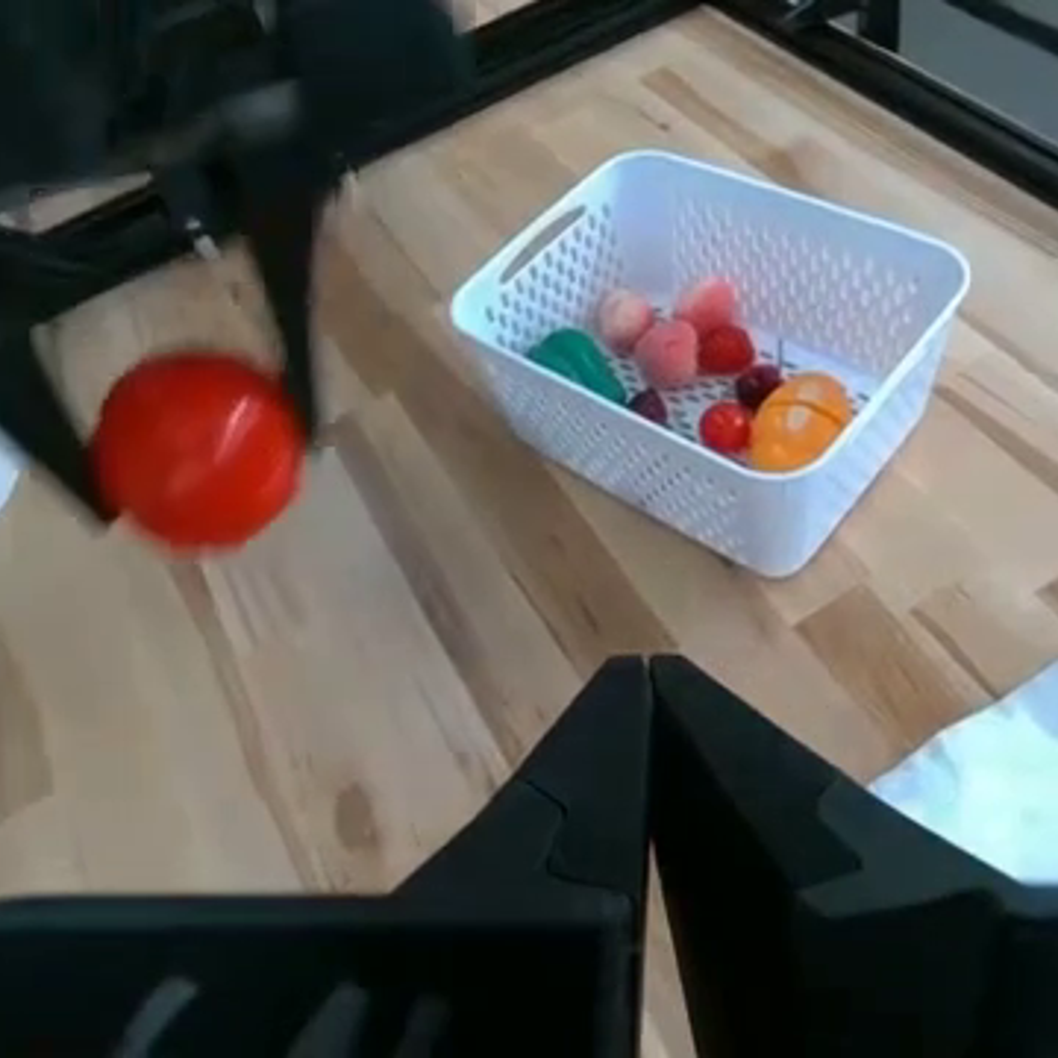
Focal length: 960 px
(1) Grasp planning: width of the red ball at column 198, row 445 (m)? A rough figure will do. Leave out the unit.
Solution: 0.05
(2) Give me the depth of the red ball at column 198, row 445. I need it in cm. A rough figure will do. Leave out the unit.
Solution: 23
